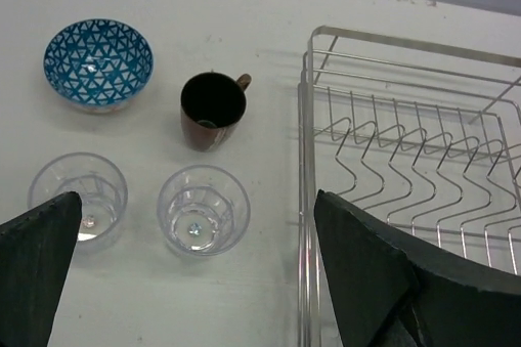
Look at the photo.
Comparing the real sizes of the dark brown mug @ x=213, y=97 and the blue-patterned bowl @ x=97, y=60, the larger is the blue-patterned bowl.
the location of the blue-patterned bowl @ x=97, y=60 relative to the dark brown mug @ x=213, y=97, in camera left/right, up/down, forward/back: 14.1 centimeters to the left, 5.2 centimeters up and 4.5 centimeters forward
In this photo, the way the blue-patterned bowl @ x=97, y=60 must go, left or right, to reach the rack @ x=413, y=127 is right.
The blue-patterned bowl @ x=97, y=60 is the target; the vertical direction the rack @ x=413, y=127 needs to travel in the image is up.
